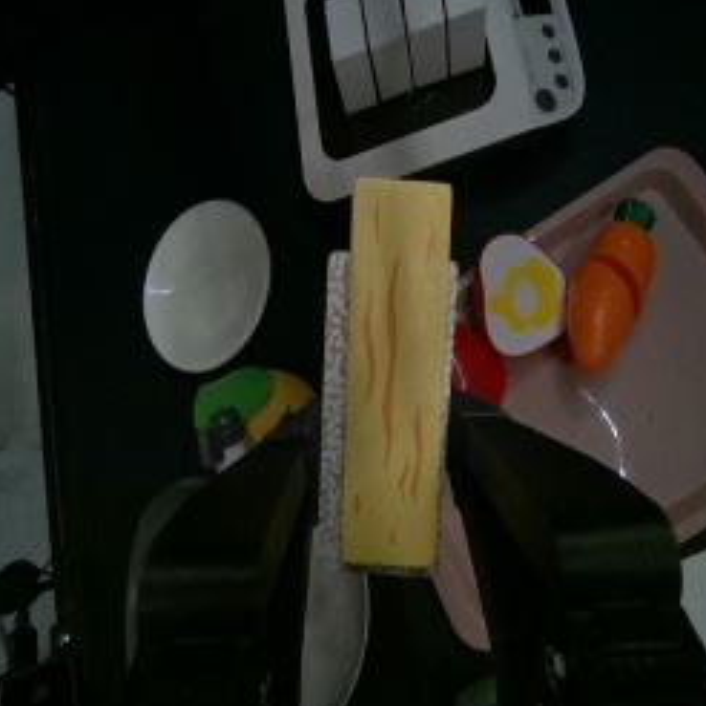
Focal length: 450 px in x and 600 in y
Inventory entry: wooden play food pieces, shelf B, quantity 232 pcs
Give me the range from the camera to pixel <185, 354>. Tell me briefly. -> About 12.4 inches from the camera.
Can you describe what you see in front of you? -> My two black gripper fingers are around a long yellow block with orange streaks, above a dark surface. To the right is a pink tray with a toy carrot and other toy food, and to the left is a white oval dish. At the top is a white appliance with buttons and pale slabs standing in it.
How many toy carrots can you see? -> I can see one toy carrot.
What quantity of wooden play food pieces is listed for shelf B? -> The listed quantity is 232 pcs.
Depth to the pink tray seen at <690, 342>, please. Tell me briefly. -> About 9.6 inches from the camera.
